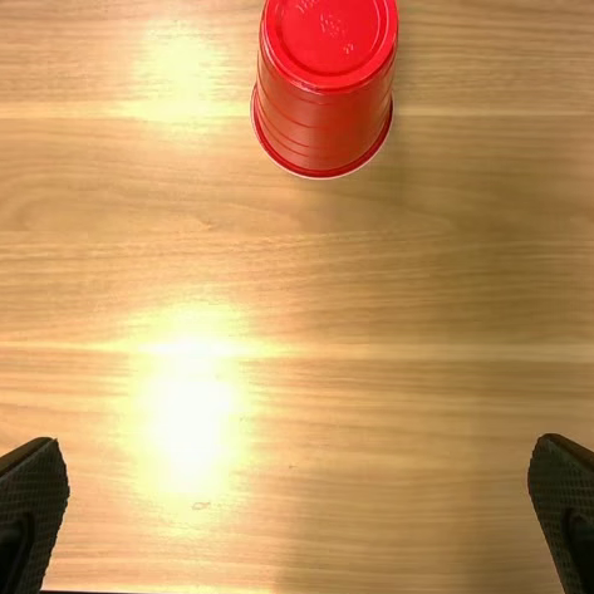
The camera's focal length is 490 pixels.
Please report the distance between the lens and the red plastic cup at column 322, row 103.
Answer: Around 0.235 metres.
